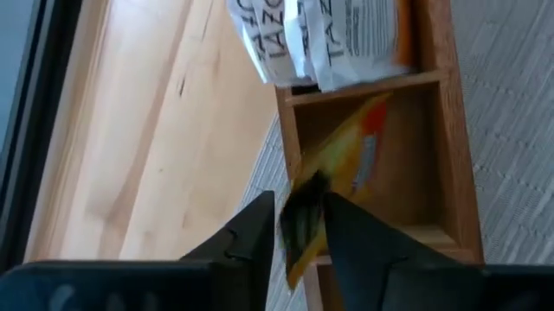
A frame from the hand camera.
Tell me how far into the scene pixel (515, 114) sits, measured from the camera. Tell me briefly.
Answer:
Somewhere near 15.1 cm.
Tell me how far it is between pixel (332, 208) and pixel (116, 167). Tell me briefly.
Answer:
Approximately 19.8 cm.
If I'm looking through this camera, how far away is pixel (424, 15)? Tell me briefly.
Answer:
12.1 cm from the camera.
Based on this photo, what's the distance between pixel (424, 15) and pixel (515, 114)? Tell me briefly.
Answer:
8.2 cm or so.
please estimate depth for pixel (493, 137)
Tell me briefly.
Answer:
Close to 15.4 cm.
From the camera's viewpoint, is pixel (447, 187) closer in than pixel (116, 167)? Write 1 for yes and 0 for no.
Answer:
1
